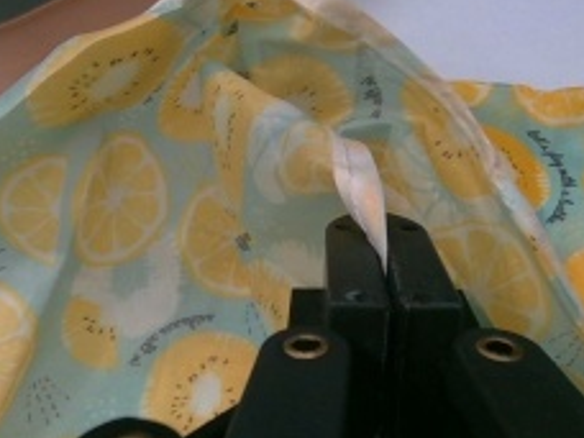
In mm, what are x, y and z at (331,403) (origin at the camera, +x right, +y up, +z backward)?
(4, -20, -61)

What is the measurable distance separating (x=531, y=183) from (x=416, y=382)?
16.6cm

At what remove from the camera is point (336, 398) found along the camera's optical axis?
61mm

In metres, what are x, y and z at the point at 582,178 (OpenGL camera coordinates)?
(0.116, 0.016, -0.216)

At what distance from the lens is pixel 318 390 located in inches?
2.46

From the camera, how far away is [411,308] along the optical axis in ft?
0.245

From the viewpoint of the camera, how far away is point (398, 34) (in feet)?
1.050

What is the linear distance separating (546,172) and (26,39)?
0.786 ft

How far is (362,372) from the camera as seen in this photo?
0.077m

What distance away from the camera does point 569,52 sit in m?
0.289

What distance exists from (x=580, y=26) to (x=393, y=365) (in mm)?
296

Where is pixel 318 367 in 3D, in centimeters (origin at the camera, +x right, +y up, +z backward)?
(0.3, -1.8, -6.6)

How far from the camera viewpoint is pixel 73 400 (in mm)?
184

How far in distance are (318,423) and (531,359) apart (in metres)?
0.028

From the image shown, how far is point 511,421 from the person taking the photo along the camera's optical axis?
5.7 centimetres

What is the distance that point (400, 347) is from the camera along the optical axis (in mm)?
76
